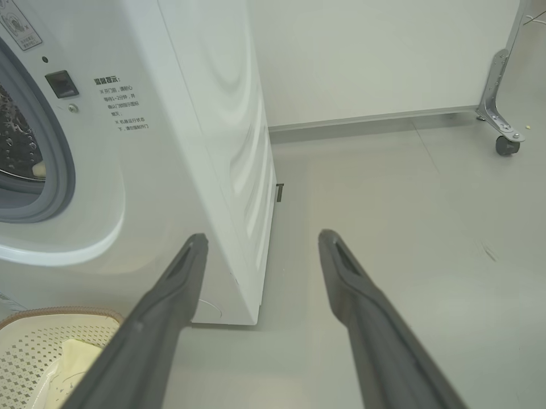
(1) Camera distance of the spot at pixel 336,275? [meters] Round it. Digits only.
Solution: 0.09
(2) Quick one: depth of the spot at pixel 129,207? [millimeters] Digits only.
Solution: 308
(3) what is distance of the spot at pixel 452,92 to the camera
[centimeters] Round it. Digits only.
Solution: 82
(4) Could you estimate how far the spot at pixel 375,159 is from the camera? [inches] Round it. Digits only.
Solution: 33
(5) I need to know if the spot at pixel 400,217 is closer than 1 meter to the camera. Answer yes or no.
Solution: yes
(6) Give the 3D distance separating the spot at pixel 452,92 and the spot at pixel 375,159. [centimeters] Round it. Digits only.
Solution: 30
